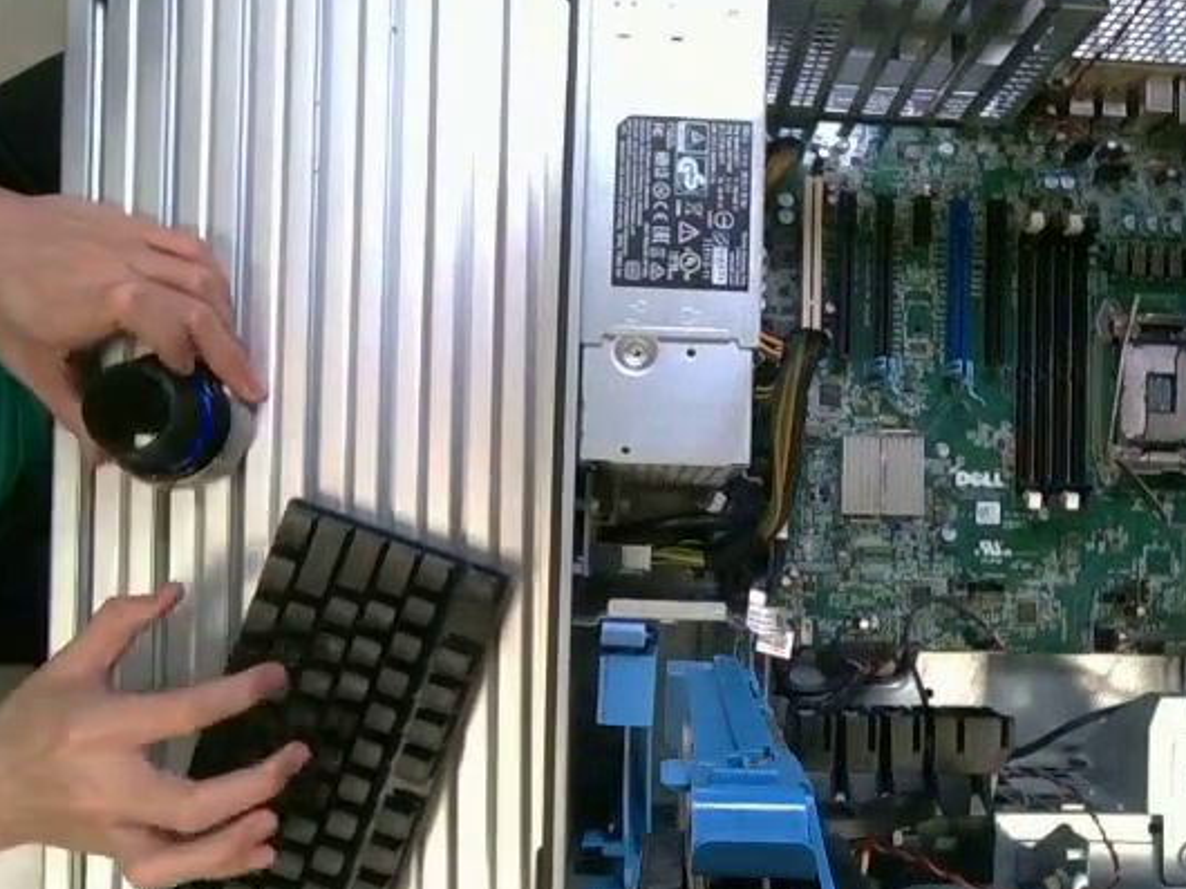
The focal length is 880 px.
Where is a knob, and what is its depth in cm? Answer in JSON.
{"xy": [153, 410], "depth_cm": 42.5}
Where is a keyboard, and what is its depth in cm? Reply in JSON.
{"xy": [305, 784], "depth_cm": 44.7}
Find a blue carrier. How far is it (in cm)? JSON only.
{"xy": [750, 858], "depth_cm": 12.2}
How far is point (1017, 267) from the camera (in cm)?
47.9
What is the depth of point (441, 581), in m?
0.452
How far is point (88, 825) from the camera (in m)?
0.384
